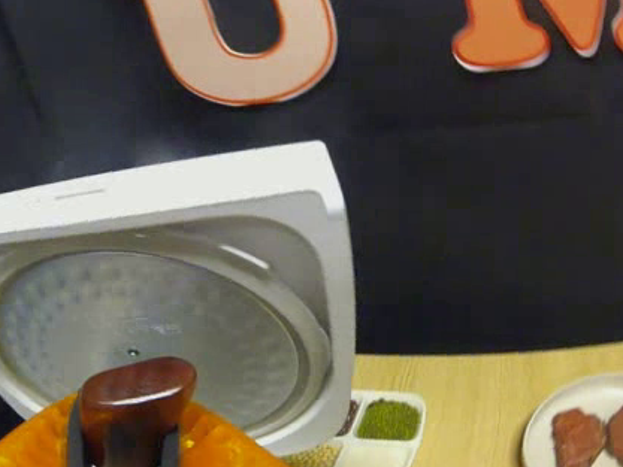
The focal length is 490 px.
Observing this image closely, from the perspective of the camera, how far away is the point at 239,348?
24.2cm

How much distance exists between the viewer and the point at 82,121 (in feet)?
2.50

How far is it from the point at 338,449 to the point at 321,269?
40.0cm

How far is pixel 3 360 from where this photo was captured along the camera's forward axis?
9.21 inches

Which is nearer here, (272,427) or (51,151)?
(272,427)

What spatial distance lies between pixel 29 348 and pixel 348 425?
413mm

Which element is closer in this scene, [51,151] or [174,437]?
[174,437]

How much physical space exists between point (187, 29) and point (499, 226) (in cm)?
54.7

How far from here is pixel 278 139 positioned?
67.8cm

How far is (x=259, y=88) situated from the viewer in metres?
0.65

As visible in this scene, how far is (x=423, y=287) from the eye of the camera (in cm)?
72.2

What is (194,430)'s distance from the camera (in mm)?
118

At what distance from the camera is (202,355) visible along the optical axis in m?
0.24

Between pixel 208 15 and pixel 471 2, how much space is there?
0.37m

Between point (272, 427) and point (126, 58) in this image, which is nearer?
point (272, 427)

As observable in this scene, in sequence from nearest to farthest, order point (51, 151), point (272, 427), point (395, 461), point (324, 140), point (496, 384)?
point (272, 427) < point (395, 461) < point (496, 384) < point (324, 140) < point (51, 151)

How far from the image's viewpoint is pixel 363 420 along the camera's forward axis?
54.6cm

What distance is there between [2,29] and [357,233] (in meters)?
0.77

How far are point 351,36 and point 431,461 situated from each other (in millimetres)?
570

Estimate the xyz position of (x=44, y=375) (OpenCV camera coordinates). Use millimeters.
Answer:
(-153, 104, 250)

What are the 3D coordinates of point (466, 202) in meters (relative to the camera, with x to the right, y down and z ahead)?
(0.219, -0.041, 0.640)

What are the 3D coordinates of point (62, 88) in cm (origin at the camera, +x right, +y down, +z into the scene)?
(-43.5, -29.8, 74.1)

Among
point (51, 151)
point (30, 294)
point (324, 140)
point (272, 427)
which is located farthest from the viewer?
point (51, 151)
